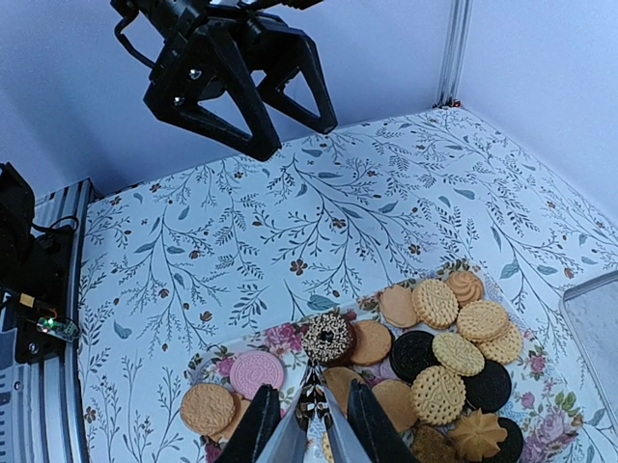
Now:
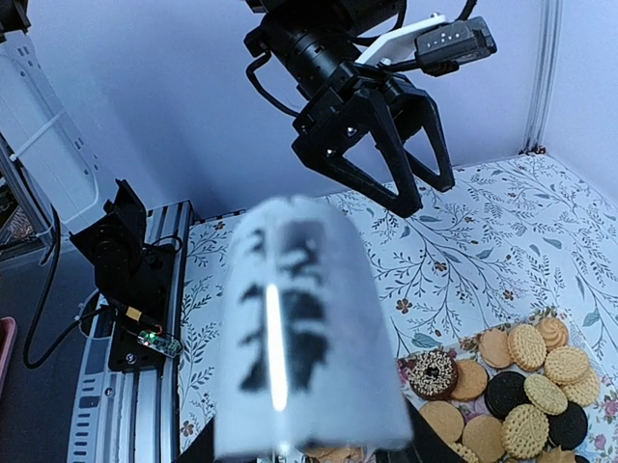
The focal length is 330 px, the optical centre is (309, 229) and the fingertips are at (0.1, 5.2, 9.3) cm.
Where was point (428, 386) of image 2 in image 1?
[322, 352]
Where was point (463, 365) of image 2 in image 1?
[364, 326]
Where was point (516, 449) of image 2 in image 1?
[428, 415]
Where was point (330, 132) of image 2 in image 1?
[174, 78]
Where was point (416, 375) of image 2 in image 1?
[309, 341]
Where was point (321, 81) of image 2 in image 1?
[174, 29]
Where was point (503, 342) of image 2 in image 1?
[407, 300]
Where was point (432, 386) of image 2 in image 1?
[326, 351]
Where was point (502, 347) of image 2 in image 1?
[406, 305]
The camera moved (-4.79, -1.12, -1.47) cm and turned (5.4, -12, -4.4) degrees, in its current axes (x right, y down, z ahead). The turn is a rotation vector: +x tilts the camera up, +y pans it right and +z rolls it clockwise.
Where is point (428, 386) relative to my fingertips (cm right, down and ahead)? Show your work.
Match in image 1: (322, 352)
Lens distortion: too large to triangulate
Depth by eye ≈ 24.2 cm
Right of the camera ≈ 9.9 cm
Down from the camera ≈ 13.1 cm
From the fingertips = (right, down, depth) - fingertips = (9.9, 13.1, 24.2) - (0.1, 5.2, 9.3) = (9.8, 7.9, 14.9) cm
Between the fingers? no
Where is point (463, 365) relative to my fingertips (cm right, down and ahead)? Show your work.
Match in image 1: (364, 326)
Lens distortion: too large to triangulate
Depth by eye ≈ 26.3 cm
Right of the camera ≈ 14.2 cm
Down from the camera ≈ 12.5 cm
From the fingertips = (right, down, depth) - fingertips = (14.2, 12.5, 26.3) - (0.1, 5.2, 9.3) = (14.1, 7.3, 17.0) cm
Between the fingers? no
